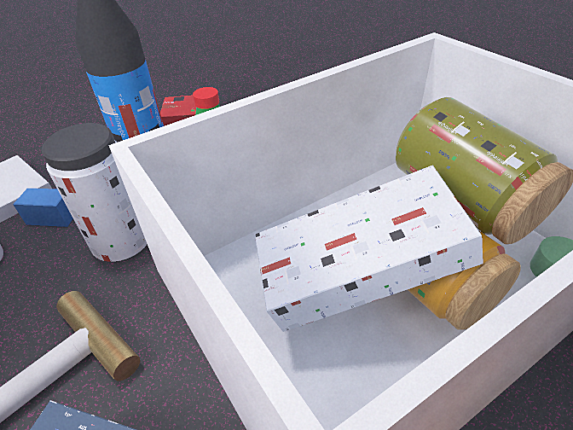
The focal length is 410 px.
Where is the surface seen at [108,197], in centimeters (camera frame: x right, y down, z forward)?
(-18.2, -1.8, 41.6)

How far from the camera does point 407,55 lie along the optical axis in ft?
1.580

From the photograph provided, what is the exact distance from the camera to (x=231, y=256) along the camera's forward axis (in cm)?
47.5

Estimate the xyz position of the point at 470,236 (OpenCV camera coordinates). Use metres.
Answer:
(0.138, 0.016, 0.314)

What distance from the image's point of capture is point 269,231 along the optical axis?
0.391 meters

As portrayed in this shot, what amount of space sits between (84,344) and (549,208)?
0.443 meters

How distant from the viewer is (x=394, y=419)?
180 millimetres

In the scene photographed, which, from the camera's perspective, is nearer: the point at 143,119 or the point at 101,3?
the point at 101,3

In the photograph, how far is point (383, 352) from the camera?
38.2 centimetres

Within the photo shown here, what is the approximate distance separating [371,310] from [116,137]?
1.346ft

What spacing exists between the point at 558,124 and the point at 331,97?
0.226m

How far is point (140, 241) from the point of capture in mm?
475

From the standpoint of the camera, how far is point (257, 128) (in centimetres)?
41.6

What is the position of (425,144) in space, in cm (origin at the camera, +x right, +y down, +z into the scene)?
(13.1, -6.7, 39.4)

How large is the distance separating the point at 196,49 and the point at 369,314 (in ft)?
2.541

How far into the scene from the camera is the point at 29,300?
1.449 ft

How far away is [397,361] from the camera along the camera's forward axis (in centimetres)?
37.6

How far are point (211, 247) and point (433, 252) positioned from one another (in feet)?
0.837

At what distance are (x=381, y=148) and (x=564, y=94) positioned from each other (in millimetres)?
208
